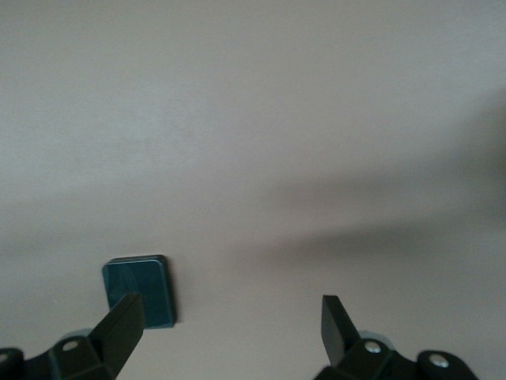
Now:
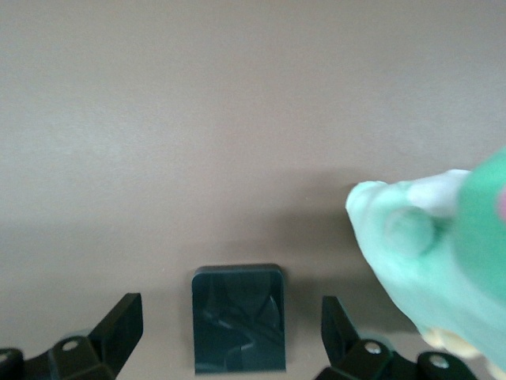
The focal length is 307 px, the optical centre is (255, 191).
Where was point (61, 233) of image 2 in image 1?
[328, 165]
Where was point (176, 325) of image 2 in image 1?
[423, 222]
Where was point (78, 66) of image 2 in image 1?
[326, 33]
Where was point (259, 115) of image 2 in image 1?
[478, 44]
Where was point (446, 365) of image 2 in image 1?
on the gripper
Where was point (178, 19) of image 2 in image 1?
out of view
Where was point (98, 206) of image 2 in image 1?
[354, 140]
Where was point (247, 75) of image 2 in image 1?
[465, 11]
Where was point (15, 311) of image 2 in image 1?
[301, 228]
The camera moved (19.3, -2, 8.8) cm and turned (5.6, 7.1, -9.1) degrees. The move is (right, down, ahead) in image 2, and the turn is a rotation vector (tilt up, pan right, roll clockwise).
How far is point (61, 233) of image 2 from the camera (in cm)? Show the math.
Same point in image 1: (328, 165)
Lens distortion: small
Without the rotation = (328, 165) rotated by (-5.6, -7.1, 9.1) degrees = (290, 204)
Shift in x = 290 - 61 = 229 px
Pixels from centre = 290 - 255 = 35 px
Depth = (focal length * move right - pixels from centre * move ahead) / shift = (307 * 19.3 - 35 * 8.8) / 229 = (5925.1 - 308) / 229 = 5617.1 / 229 = 24.5 cm
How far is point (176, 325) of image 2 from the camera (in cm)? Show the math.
Same point in image 1: (423, 222)
Lens distortion: small
Without the rotation = (423, 222) rotated by (-5.6, -7.1, 9.1) degrees = (370, 272)
Shift in x = 370 - 176 = 194 px
Pixels from centre = 370 - 255 = 115 px
Depth = (focal length * move right - pixels from centre * move ahead) / shift = (307 * 19.3 - 115 * 8.8) / 194 = (5925.1 - 1012) / 194 = 4913.1 / 194 = 25.3 cm
